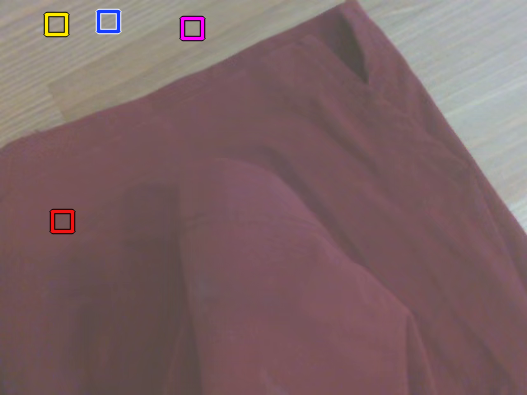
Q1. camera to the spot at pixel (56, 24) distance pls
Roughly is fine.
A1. roughly 9 inches

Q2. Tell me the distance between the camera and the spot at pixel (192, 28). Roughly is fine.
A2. roughly 8 inches

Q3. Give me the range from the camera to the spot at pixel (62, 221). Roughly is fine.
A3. roughly 8 inches

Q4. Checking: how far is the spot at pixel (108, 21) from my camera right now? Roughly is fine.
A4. roughly 9 inches

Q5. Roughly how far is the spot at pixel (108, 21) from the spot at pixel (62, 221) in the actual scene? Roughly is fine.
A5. roughly 3 inches

